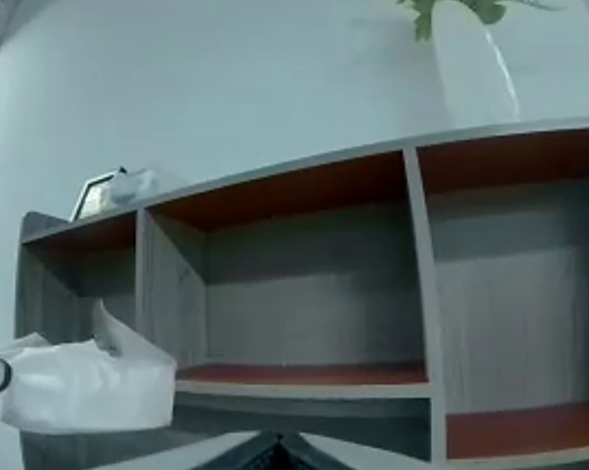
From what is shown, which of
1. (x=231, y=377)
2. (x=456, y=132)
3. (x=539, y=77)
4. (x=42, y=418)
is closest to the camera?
(x=42, y=418)

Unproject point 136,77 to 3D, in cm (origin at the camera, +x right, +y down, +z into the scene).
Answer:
(-34.2, -35.4, 66.2)

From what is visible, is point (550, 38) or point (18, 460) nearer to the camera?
point (550, 38)

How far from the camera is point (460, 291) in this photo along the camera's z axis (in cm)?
35.8

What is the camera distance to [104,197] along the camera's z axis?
1.436ft

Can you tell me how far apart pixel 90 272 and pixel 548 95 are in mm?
797

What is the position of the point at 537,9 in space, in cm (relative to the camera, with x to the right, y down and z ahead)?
(36.9, -35.6, 39.9)

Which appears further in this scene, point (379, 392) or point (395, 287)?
point (395, 287)

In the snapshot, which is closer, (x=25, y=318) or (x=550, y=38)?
(x=550, y=38)

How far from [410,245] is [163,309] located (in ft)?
1.028

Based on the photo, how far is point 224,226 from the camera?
18.97 inches

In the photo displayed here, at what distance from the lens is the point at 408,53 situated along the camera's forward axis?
0.453 meters

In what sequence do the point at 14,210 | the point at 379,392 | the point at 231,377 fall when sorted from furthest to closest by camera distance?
1. the point at 14,210
2. the point at 231,377
3. the point at 379,392

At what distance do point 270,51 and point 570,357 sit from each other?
0.624m

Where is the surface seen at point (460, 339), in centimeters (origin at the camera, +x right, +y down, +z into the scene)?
(19.3, 11.8, 34.5)

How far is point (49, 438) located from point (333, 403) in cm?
50.6

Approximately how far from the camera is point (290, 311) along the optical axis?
425 mm

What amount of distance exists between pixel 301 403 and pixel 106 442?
400mm

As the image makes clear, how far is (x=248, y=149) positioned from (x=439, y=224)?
29.8 centimetres

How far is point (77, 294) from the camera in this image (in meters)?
0.564

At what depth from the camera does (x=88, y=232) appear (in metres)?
0.452

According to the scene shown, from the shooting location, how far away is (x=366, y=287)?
398 mm

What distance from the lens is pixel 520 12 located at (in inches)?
16.05
